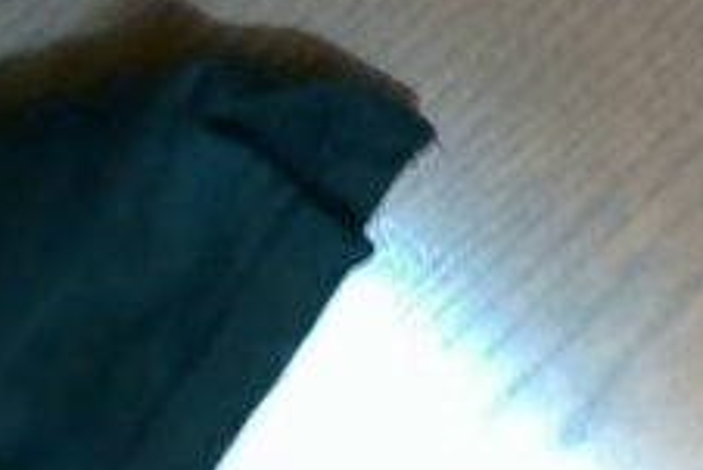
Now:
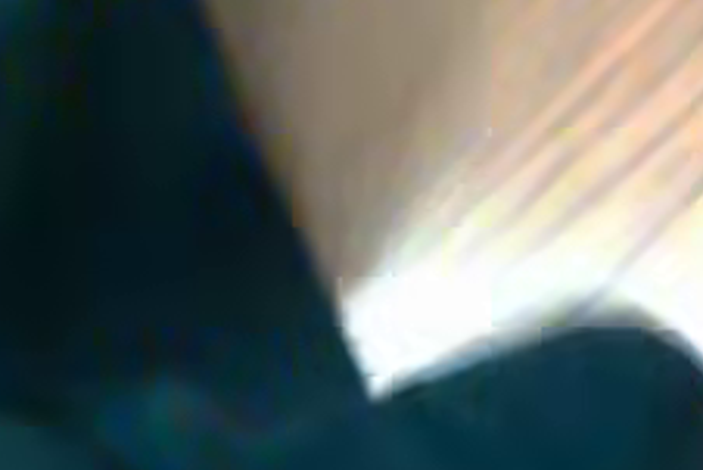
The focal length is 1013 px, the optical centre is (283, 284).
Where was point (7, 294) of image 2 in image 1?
out of view
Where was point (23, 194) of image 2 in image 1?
out of view
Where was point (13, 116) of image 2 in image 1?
out of view
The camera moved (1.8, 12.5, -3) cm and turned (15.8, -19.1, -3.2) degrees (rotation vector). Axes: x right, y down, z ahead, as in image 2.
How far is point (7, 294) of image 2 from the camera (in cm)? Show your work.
Same point in image 1: out of view, so can't triangulate
Depth ≈ 25.0 cm
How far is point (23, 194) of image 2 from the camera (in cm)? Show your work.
Same point in image 1: out of view, so can't triangulate
Depth ≈ 24.4 cm
